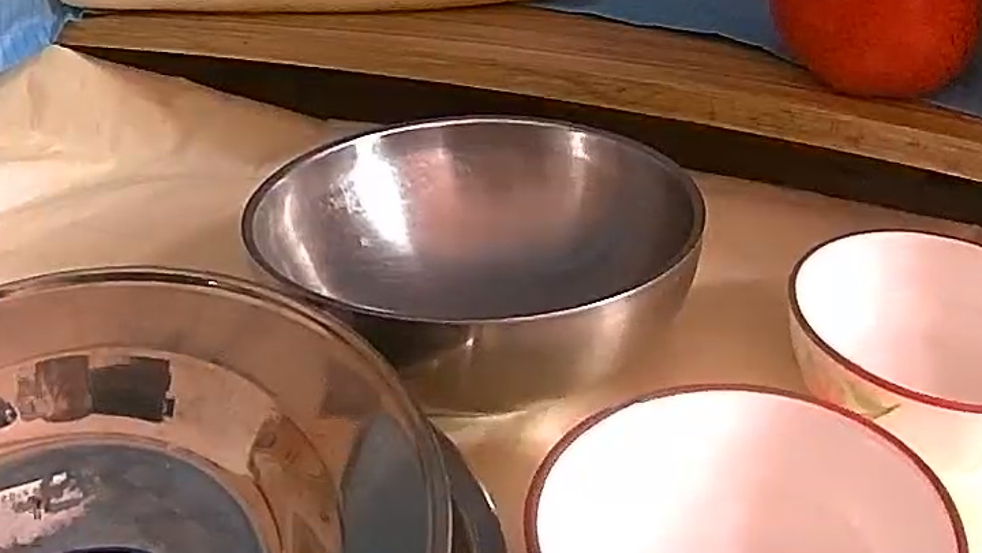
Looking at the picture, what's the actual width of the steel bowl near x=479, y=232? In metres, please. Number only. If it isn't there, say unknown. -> 0.111
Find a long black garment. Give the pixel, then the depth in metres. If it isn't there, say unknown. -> unknown
